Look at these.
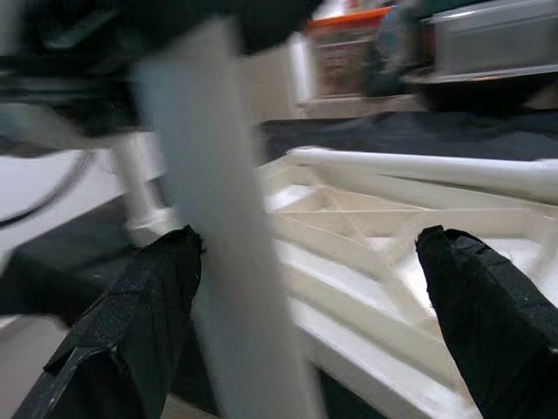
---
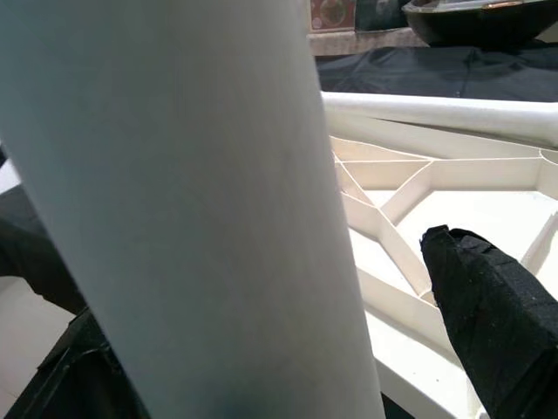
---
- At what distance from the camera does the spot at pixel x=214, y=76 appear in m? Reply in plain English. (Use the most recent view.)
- The spot at pixel x=214, y=76 sits 0.043 m from the camera.
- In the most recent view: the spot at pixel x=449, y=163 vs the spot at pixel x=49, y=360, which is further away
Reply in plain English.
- In terms of distance to the camera, between the spot at pixel x=449, y=163 and the spot at pixel x=49, y=360 the larger belongs to the spot at pixel x=449, y=163.
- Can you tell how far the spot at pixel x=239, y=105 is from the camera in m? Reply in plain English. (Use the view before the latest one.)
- From where the picture was taken, the spot at pixel x=239, y=105 is about 0.098 m away.
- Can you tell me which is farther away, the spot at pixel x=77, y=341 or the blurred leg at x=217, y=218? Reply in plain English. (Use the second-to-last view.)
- Of the spot at pixel x=77, y=341 and the blurred leg at x=217, y=218, the more remote from the camera is the blurred leg at x=217, y=218.
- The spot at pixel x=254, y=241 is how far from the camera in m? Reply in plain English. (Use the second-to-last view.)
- The camera is separated from the spot at pixel x=254, y=241 by 0.106 m.
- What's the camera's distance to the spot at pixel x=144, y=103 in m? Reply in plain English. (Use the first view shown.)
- Along the camera's viewing axis, the spot at pixel x=144, y=103 is 0.099 m out.
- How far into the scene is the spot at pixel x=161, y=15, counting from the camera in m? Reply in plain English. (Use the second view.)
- The spot at pixel x=161, y=15 has a depth from the camera of 0.040 m.
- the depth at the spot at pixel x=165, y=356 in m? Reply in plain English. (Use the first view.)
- The estimated depth of the spot at pixel x=165, y=356 from the camera is 0.072 m.
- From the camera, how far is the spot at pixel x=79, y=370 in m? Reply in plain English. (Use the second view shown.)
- The range from the camera to the spot at pixel x=79, y=370 is 0.064 m.
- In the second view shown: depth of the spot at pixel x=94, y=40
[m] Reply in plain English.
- From the lens, the spot at pixel x=94, y=40 is about 0.046 m away.
